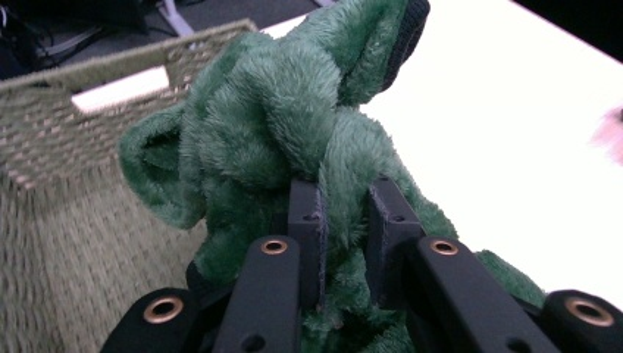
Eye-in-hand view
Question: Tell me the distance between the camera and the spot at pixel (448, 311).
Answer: 5.5cm

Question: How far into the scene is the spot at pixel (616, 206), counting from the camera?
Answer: 36.0cm

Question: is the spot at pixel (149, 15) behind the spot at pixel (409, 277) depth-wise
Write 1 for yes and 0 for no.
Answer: 1

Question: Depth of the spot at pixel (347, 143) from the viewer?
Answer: 9.2cm

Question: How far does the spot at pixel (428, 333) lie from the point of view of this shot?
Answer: 6.6cm

